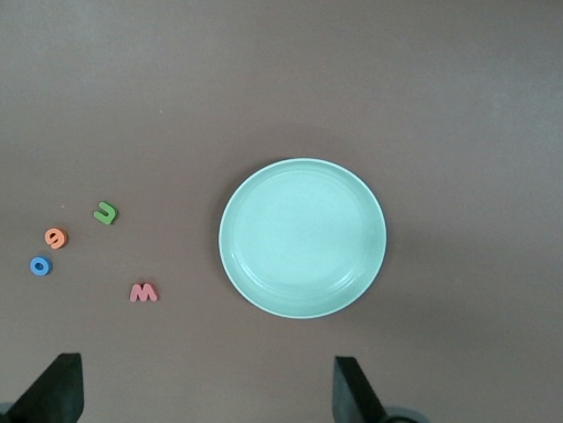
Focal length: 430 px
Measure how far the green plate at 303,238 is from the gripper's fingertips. 0.375 m.
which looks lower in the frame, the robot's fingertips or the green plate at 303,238 The robot's fingertips.
